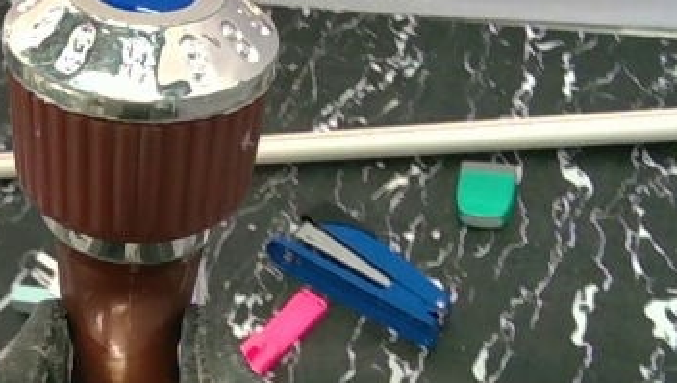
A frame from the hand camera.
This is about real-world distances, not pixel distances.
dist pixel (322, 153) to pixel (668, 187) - 27.3 centimeters
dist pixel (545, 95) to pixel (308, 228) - 24.9 centimeters
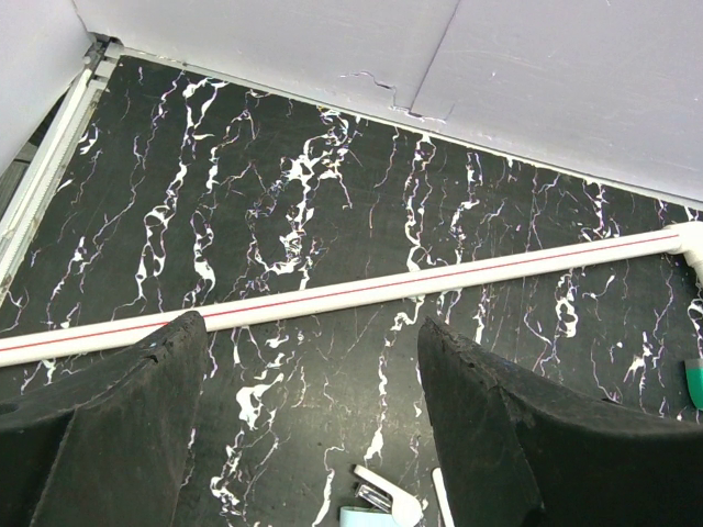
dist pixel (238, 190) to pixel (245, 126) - 8.2 centimeters
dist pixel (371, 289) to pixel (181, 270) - 19.2 centimeters
